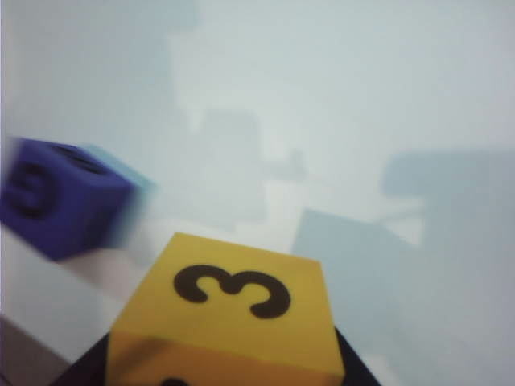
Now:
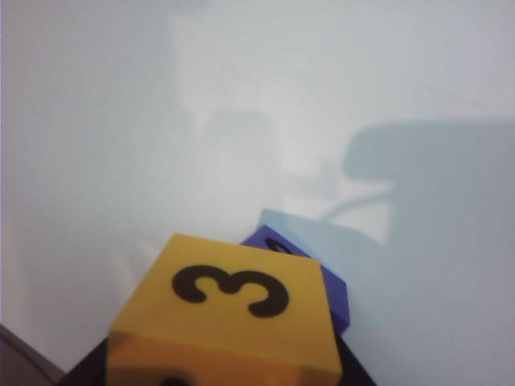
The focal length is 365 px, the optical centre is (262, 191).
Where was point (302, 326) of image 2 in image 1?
moved
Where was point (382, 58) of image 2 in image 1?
[154, 16]
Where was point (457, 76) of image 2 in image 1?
[201, 27]
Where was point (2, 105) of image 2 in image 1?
out of view
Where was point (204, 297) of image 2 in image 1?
on the gripper
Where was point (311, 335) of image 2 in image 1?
moved
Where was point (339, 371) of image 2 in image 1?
on the gripper
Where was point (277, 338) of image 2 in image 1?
moved
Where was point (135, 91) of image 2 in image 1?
out of view
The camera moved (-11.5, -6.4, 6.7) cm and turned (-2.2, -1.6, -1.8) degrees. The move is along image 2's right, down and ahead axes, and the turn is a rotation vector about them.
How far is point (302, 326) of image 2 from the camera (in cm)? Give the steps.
In image 1: it moved, so can't triangulate
Estimated depth: about 8.8 cm
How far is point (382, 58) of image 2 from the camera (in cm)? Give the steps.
In image 1: (154, 16)
Lens distortion: small
Without the rotation = (154, 16) rotated by (2.2, 1.6, 1.8) degrees = (169, -3)
Parallax in x = 169 - 382 = -213 px
Pixels from centre = 169 - 262 = -93 px
Depth = (focal length * move right - pixels from centre * move ahead) / parallax = (365 * (-11.5) - (-93) * 6.7) / (-213) = (-4197.5 - (-623.1)) / (-213) = -3574.4 / (-213) = 16.8 cm
